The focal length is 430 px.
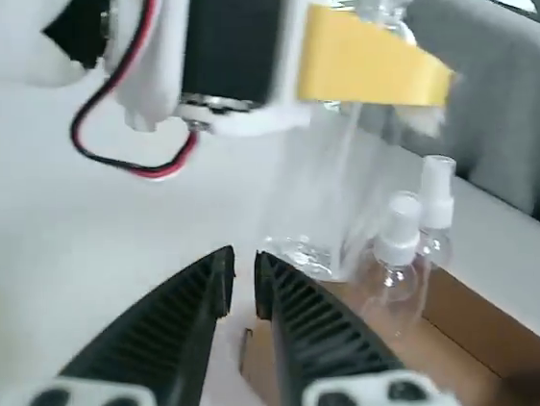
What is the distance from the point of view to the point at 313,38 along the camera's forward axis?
111 millimetres

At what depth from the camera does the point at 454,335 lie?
34.6 cm

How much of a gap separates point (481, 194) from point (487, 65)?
0.494 ft

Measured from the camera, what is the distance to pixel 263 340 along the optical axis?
0.906ft

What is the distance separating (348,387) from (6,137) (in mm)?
496

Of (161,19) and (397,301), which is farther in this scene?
(397,301)

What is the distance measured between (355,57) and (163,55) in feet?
0.17

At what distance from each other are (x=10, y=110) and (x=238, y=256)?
0.34m

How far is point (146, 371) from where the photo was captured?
84mm

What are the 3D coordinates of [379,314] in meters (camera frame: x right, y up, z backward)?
(0.072, -0.073, -0.290)

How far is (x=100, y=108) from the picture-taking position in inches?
20.98

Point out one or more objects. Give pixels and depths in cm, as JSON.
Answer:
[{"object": "held bottle", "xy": [319, 203], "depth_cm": 45.3}, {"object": "box", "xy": [468, 338], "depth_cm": 33.7}]

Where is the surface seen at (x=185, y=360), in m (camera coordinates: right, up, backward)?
(-0.017, -0.032, -0.090)

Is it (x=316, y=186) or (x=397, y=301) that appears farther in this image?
(x=316, y=186)

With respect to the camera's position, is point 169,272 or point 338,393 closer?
point 338,393

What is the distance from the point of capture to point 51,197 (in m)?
0.40

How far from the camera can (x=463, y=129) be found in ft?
1.60

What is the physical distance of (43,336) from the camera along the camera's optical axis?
0.30 m
